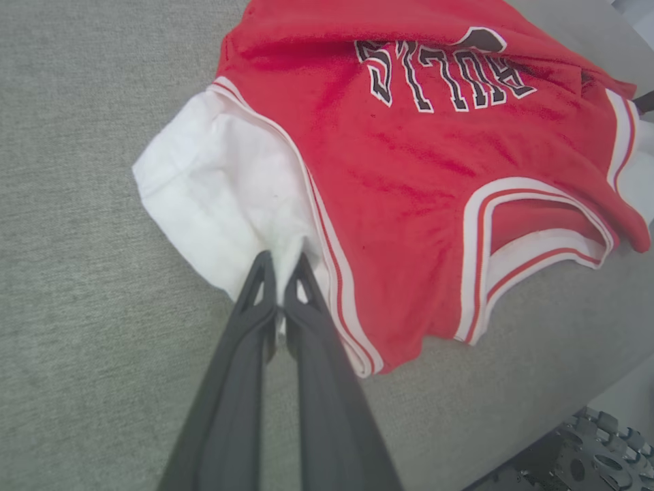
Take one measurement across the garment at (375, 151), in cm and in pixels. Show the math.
Physical span ≈ 24.1 cm
Endpoints: (223, 42), (541, 269)
Span in pixels = √((541 - 223)² + (269 - 42)²) = 391 px
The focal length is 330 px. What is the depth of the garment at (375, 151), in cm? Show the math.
Depth = focal length · physical span / span in pixels = 330 · 24.1 / 391 = 20.3 cm
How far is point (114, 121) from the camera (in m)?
0.167
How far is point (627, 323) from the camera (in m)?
0.228
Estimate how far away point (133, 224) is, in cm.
15.3
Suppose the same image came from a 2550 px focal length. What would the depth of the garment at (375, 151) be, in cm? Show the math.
Depth = focal length · physical span / span in pixels = 2550 · 24.1 / 391 = 157.2 cm
